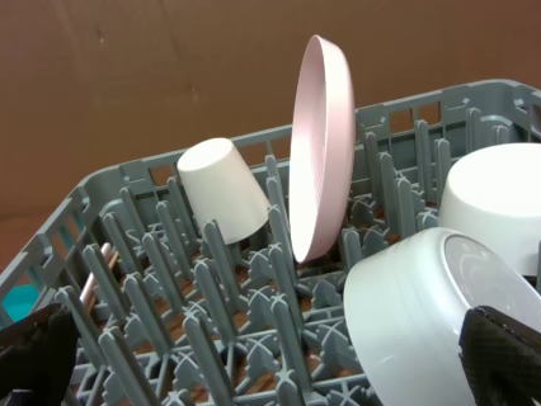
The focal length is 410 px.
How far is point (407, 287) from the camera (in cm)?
17.9
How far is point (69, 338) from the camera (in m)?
0.09
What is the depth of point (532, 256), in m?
0.26
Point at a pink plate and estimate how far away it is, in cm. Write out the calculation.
Position in the image: (327, 86)
Opposite edges: (313, 258), (331, 43)
Size in the image = √((331 − 313)² + (258 − 43)²) = 216 px
Real size ≈ 15.3 cm
Depth = focal length × real size / size in the image = 410 × 15.3 / 216 = 29.0 cm
